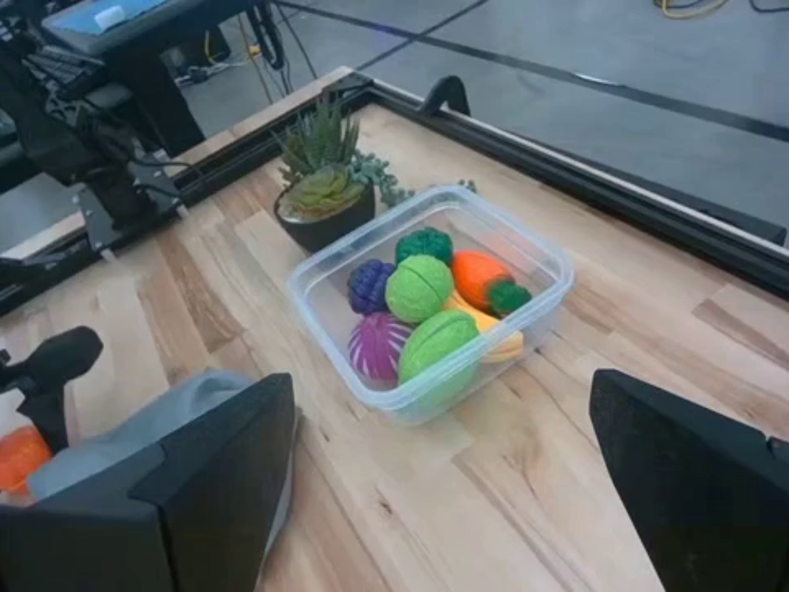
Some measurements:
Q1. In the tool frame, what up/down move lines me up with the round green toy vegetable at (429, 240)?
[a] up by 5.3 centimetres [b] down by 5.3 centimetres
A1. [b]

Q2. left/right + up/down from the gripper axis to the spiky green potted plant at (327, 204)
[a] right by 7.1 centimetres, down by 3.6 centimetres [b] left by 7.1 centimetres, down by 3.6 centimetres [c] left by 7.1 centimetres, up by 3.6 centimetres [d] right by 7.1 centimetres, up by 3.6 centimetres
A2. [b]

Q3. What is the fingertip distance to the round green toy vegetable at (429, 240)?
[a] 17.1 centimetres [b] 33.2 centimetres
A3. [b]

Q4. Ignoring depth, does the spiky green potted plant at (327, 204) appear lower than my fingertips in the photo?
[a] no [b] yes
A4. [a]

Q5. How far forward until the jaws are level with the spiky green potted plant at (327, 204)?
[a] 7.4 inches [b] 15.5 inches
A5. [b]

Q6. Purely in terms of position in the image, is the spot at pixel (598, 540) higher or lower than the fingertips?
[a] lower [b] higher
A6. [a]

